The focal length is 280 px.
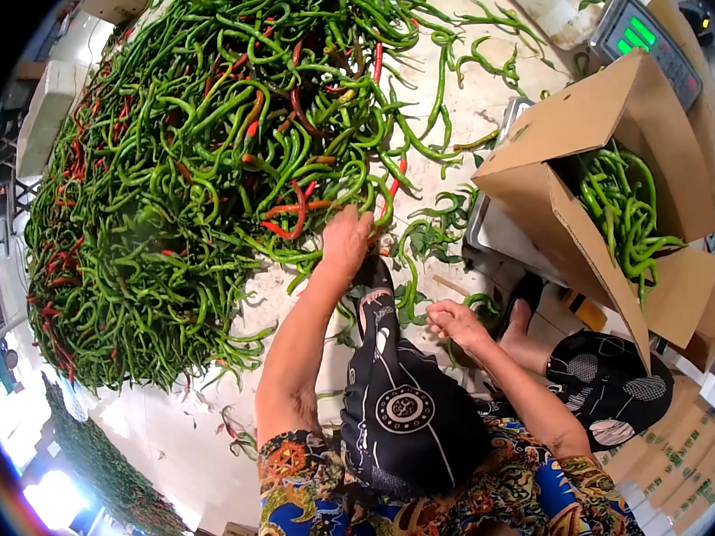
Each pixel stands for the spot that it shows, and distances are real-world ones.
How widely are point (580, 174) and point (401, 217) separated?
1.189ft

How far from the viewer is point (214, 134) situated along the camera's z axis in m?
0.42

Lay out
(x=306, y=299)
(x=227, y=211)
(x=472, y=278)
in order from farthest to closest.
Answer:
(x=472, y=278), (x=227, y=211), (x=306, y=299)

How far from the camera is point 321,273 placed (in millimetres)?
424

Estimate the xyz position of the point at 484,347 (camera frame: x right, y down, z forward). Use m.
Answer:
(0.196, 0.125, 0.384)

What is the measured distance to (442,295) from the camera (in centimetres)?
59.2

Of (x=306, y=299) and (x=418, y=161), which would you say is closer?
(x=306, y=299)

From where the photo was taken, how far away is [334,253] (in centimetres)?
43.7

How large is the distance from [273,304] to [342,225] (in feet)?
0.99

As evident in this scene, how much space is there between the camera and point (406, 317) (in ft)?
2.00

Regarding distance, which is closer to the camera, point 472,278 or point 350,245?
point 350,245

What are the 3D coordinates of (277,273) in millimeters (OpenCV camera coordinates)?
(-182, 12, 610)

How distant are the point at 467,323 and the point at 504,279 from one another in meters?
0.24

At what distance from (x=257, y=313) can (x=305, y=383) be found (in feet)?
1.19

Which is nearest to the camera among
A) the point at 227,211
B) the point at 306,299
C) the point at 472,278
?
the point at 306,299

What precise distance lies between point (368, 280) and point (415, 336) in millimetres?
185

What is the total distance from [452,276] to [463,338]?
20.0 cm

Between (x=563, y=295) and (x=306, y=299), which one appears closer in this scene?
(x=306, y=299)

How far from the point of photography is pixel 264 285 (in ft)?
2.05

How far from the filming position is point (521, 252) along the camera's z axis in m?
0.46

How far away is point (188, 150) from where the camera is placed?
0.41 metres

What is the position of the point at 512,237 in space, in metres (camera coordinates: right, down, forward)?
(0.296, -0.060, 0.463)

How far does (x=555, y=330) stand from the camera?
0.59 m
